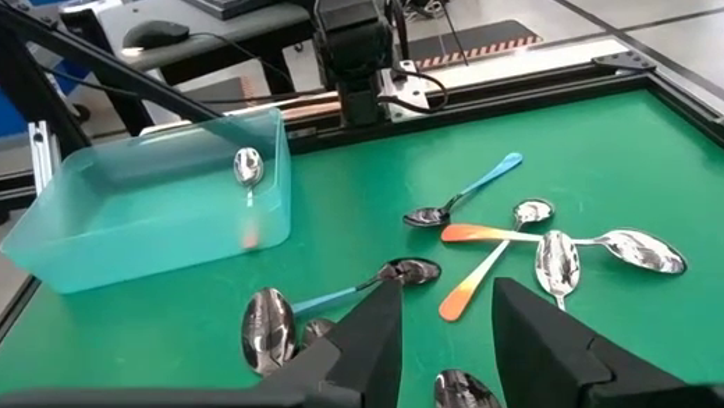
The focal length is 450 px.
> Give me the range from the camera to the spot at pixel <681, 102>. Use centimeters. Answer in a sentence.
The spot at pixel <681, 102> is at a depth of 49.7cm.
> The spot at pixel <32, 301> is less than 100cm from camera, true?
Yes
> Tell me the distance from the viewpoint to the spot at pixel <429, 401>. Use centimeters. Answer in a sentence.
The spot at pixel <429, 401> sits 29.7cm from the camera.
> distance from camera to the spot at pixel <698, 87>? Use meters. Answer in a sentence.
From the viewpoint of this photo, the spot at pixel <698, 87> is 2.112m away.
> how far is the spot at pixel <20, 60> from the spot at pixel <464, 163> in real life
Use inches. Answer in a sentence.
The estimated distance from the spot at pixel <20, 60> to the spot at pixel <464, 163> is 19.0in.
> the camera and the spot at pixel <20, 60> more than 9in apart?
Yes
